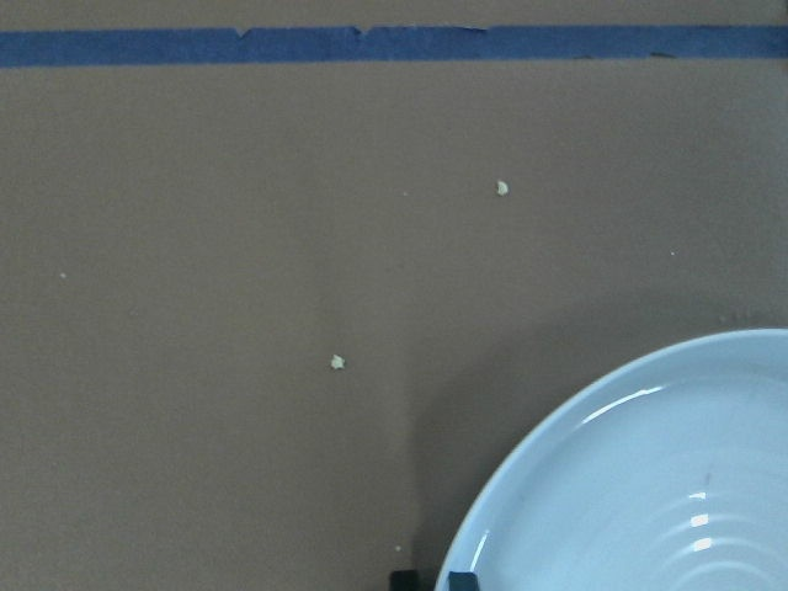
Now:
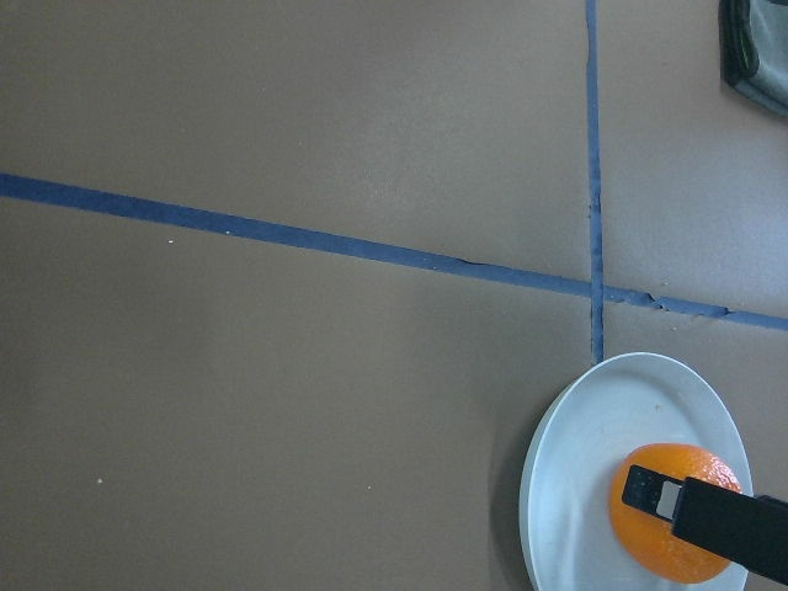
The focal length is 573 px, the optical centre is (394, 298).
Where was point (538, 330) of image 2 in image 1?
out of view
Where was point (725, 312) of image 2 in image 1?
out of view
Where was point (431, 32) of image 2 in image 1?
out of view
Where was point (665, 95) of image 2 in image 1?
out of view
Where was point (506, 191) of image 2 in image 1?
out of view
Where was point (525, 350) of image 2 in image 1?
out of view
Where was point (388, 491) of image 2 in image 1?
out of view
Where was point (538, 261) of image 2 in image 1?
out of view
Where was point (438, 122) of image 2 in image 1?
out of view
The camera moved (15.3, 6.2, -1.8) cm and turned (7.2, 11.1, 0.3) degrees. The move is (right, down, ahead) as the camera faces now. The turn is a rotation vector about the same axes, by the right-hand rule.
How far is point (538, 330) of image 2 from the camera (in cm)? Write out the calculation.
Same point in image 1: out of view, so can't triangulate
Estimated depth ≈ 34.9 cm
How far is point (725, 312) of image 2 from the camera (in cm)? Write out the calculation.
Same point in image 1: out of view, so can't triangulate
Estimated depth ≈ 42.9 cm
